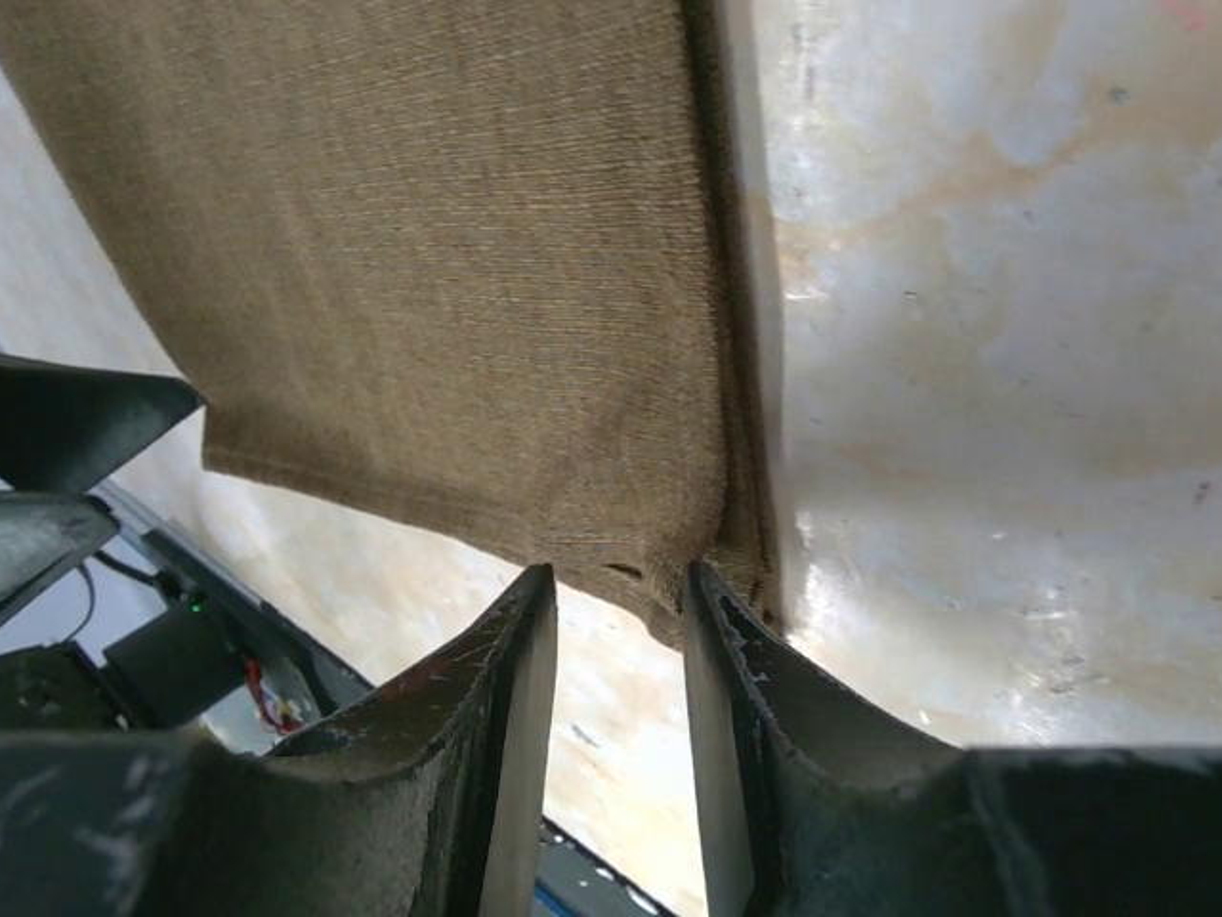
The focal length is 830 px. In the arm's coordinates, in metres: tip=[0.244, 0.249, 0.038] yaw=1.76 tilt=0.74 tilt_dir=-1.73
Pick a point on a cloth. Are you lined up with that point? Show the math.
Cloth: pixel (401, 190)
Spot straight below the gripper: (680, 529)
Offset right in the picture: about -0.076 m
Offset up in the picture: about 0.048 m
Picture right, in the arm's axes = (cos(yaw), sin(yaw)) = (cos(1.76), sin(1.76)) = (-0.188, 0.982)
Picture up, in the arm's axes = (-sin(yaw), cos(yaw)) = (-0.982, -0.188)
Move = offset right * picture right + offset up * picture up = -0.076 * (-0.188, 0.982) + 0.048 * (-0.982, -0.188) = (-0.033, -0.084) m
Goal = tip + move = (0.244, 0.249) + (-0.033, -0.084) = (0.211, 0.165) m
Distance to move = sqrt((-0.033)^2 + (-0.084)^2) = 0.090 m
Lined up (within 0.02 m)? 0.090 >= 0.02, so no
